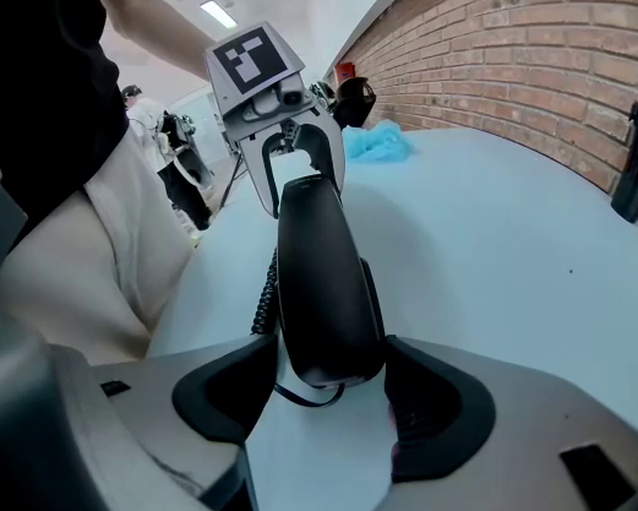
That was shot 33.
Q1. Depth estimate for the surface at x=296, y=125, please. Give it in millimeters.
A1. 180 millimetres

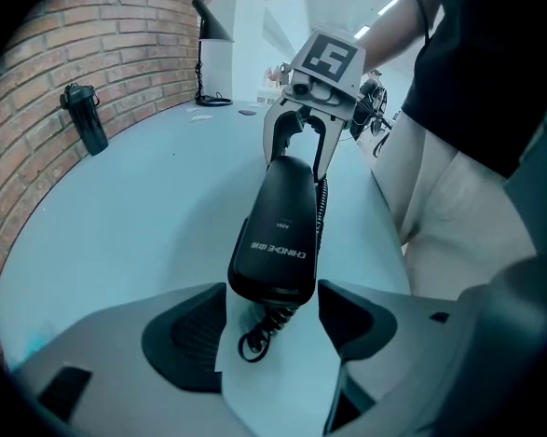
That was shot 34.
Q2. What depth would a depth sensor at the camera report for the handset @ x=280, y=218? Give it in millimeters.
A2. 90 millimetres

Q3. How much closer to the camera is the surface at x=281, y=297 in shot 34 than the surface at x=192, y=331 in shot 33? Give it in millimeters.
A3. 90 millimetres

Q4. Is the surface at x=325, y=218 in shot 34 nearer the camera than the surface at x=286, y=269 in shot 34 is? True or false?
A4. false

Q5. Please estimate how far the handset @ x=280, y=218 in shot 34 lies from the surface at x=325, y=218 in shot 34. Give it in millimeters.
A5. 110 millimetres

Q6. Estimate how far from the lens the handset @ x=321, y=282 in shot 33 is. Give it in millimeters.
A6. 109 millimetres

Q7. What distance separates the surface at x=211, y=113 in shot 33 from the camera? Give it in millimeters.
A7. 3669 millimetres

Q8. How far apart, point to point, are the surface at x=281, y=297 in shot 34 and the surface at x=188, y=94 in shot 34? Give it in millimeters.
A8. 931 millimetres

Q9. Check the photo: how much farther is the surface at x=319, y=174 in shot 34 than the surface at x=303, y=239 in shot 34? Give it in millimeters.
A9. 93 millimetres

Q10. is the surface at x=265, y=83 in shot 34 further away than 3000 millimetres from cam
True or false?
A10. false

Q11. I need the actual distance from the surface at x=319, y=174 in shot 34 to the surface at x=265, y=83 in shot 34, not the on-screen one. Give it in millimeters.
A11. 1994 millimetres

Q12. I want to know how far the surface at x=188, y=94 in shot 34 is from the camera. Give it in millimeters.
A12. 510 millimetres

